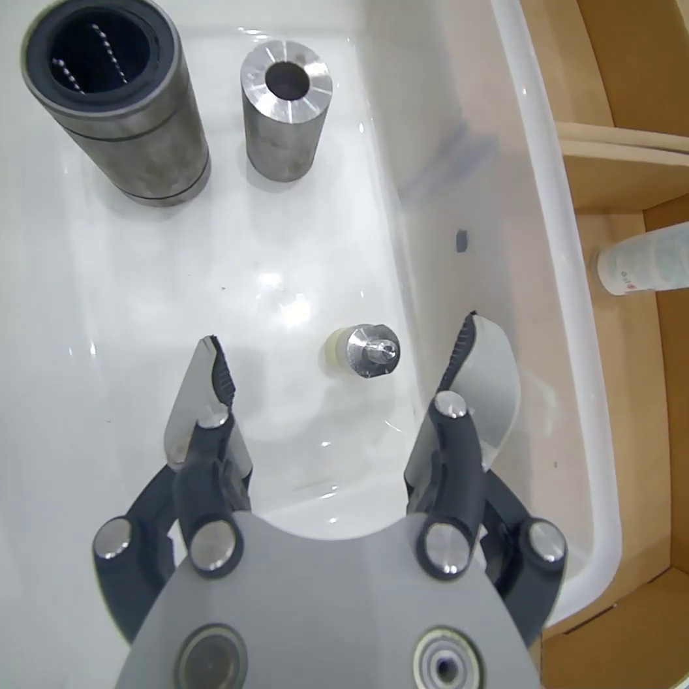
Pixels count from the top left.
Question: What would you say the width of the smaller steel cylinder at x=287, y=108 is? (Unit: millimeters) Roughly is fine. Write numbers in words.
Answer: Thirty-eight millimetres.

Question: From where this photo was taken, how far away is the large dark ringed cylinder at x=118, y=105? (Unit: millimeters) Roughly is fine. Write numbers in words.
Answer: Ninety-five millimetres.

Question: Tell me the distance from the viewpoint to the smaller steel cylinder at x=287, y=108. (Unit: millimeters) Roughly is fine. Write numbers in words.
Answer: One hundred twenty-seven millimetres.

